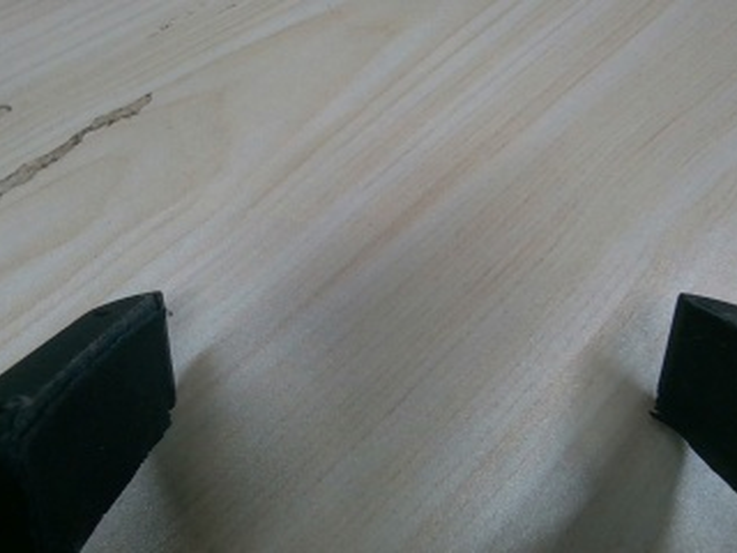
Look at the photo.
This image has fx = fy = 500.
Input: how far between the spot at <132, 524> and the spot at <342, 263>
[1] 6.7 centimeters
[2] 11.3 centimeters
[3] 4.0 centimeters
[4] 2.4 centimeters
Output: [1]
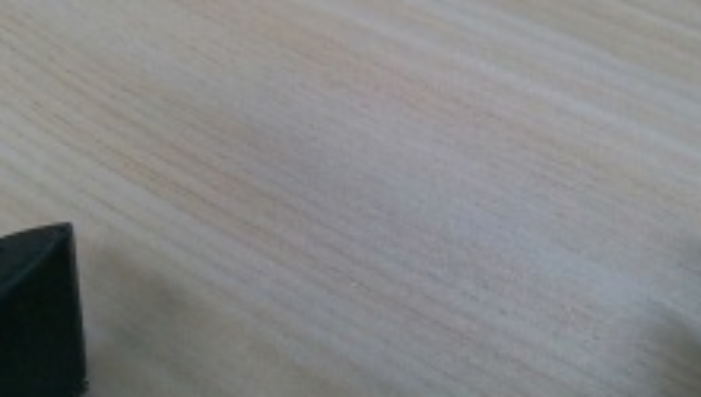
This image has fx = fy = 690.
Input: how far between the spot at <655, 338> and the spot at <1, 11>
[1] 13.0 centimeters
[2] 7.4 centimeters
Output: [1]
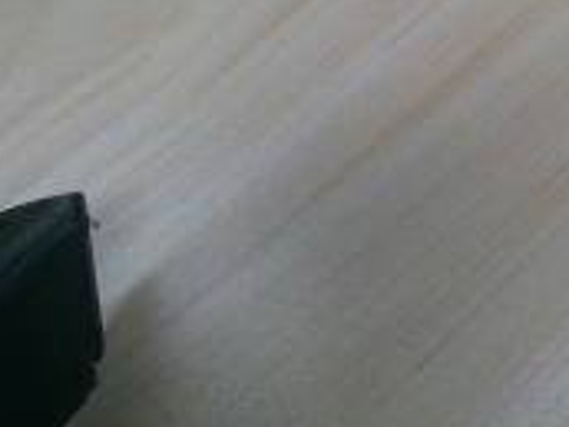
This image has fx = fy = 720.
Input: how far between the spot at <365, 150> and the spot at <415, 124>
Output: 1.0 centimeters
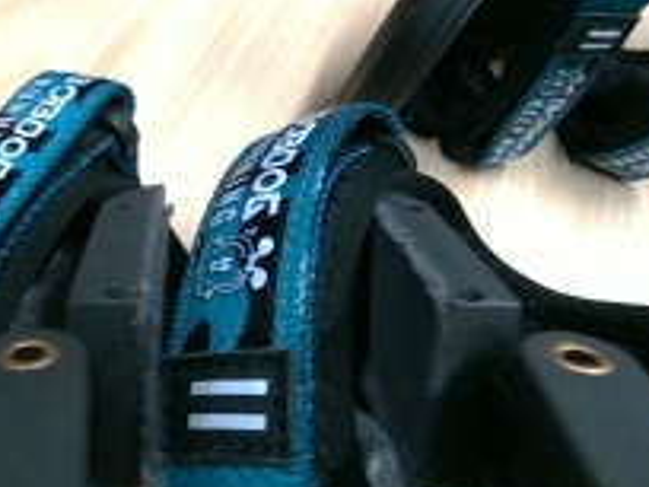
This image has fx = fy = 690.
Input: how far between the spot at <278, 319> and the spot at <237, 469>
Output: 1.7 centimeters
